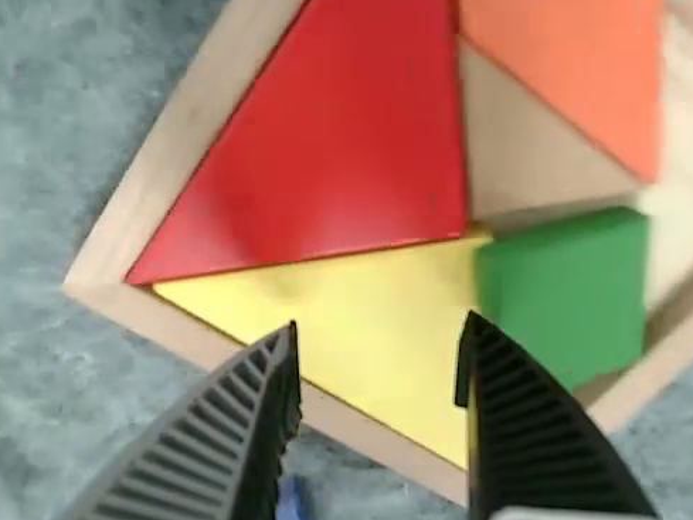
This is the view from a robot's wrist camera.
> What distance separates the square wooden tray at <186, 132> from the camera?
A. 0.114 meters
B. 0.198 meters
A
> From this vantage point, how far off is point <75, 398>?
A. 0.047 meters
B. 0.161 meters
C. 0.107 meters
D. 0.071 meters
B
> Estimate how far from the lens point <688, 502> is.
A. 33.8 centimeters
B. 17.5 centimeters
B
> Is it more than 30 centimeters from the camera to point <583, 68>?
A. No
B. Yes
A
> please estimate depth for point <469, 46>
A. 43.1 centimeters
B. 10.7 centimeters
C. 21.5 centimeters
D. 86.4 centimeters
B
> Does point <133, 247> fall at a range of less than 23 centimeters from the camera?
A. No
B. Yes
B
